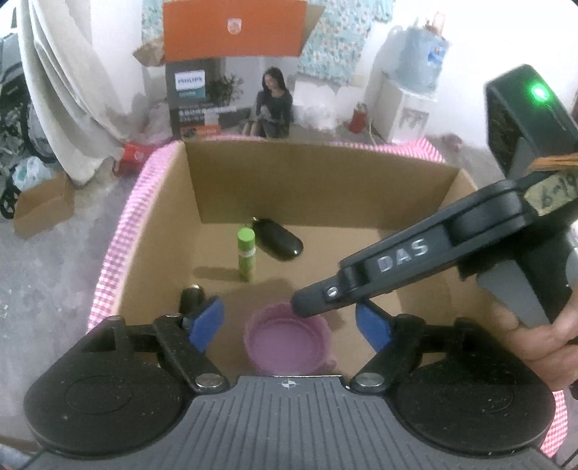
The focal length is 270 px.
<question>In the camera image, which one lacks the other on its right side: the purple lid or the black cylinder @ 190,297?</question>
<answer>The purple lid.</answer>
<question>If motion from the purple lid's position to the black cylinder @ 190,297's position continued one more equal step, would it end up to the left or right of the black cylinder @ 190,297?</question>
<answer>Left.</answer>
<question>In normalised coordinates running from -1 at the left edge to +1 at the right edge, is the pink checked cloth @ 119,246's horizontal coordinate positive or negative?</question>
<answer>Negative.</answer>
